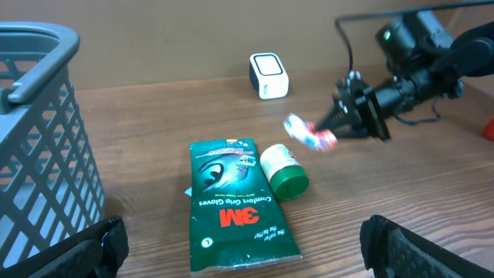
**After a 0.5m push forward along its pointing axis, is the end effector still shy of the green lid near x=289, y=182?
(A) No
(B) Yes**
A

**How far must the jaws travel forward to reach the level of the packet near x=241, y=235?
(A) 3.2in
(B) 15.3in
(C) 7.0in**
C

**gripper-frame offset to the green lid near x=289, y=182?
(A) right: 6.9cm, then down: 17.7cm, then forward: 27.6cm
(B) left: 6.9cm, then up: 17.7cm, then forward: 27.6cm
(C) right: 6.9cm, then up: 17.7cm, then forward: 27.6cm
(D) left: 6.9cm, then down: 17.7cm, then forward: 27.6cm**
A

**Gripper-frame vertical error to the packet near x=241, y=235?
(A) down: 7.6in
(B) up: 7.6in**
A

